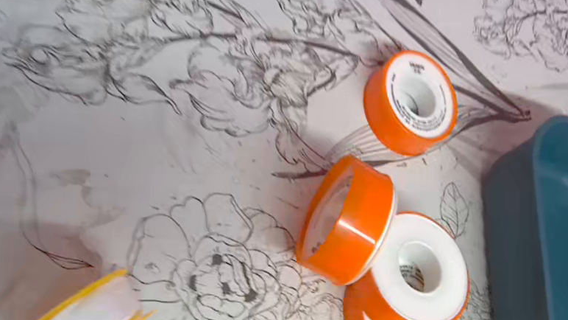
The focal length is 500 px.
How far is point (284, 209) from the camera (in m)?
0.322
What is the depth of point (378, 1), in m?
0.399
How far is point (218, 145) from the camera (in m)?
0.311
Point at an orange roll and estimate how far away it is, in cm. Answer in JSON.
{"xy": [408, 99], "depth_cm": 38.0}
